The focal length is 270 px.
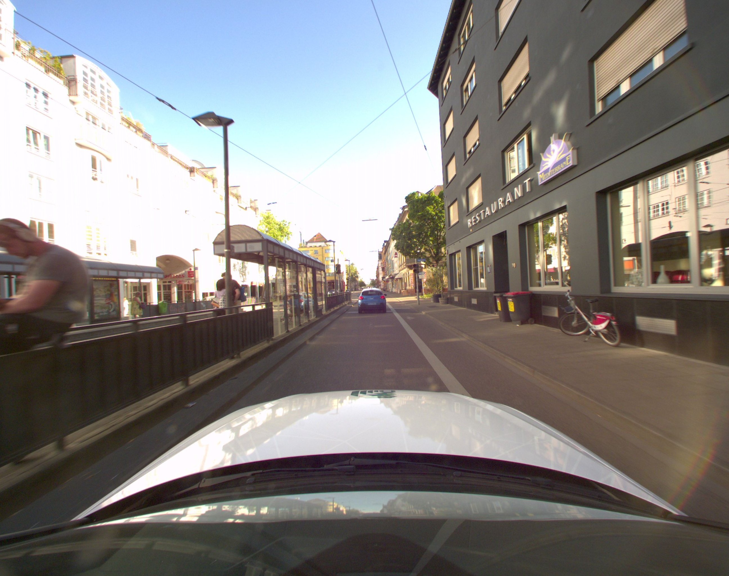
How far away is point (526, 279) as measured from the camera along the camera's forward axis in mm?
9608

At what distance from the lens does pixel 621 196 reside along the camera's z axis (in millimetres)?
6495

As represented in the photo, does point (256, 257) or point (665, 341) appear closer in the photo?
point (665, 341)

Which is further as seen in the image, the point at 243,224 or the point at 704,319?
the point at 243,224

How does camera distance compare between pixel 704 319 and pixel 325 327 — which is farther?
pixel 325 327

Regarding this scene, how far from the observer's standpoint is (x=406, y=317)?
522 inches

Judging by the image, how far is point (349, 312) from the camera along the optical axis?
16.8 m

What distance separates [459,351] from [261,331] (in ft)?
14.8

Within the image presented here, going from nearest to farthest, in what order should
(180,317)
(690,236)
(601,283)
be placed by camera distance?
(180,317)
(690,236)
(601,283)

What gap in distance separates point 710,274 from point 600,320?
5.67ft

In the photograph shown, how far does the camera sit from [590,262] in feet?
21.4

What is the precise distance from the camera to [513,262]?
33.0 ft

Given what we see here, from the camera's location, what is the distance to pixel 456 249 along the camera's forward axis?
16.7m

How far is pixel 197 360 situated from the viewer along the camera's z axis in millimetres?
3829

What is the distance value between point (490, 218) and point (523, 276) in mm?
3505

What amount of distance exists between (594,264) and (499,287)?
209 inches

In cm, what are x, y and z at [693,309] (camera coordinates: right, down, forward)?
(535, 38, 451)

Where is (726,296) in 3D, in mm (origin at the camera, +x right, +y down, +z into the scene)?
(5318, 146, 4069)

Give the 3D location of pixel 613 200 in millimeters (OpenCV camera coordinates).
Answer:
(5746, -2005, 6434)

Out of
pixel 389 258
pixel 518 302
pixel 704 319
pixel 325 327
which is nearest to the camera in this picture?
pixel 704 319

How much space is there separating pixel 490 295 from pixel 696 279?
25.5 ft

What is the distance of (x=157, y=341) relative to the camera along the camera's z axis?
318 cm

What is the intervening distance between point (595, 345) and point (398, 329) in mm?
5432
